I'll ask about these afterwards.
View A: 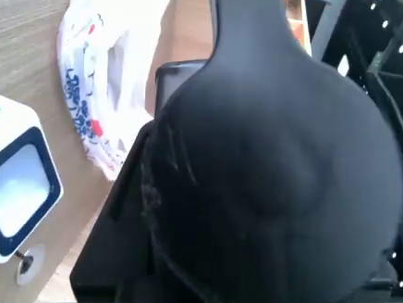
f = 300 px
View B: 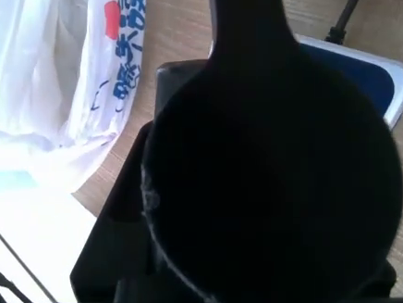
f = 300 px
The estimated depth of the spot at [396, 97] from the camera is 16.3 cm.
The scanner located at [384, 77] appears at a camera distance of 16.5 cm.
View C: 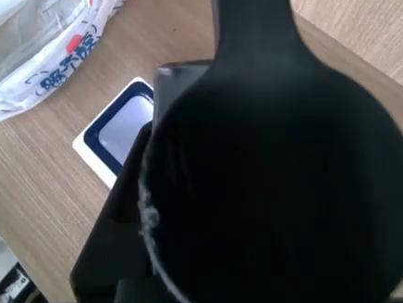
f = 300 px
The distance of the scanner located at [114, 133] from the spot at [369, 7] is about 30.9 cm.
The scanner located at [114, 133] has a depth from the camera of 32.9 cm.
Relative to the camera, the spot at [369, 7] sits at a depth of 33.5 cm.
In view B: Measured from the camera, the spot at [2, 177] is 198.4 cm away.
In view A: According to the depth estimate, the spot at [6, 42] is 27.0 cm from the camera.
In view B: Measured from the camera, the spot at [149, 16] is 26.5 cm away.
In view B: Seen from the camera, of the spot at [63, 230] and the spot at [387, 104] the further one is the spot at [63, 230].
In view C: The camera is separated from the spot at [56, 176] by 35.5 cm.
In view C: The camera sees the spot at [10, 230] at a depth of 33.5 cm.
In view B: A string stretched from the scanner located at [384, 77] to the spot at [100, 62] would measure 18.7 cm.
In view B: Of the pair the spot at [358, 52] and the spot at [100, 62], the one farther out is the spot at [100, 62].
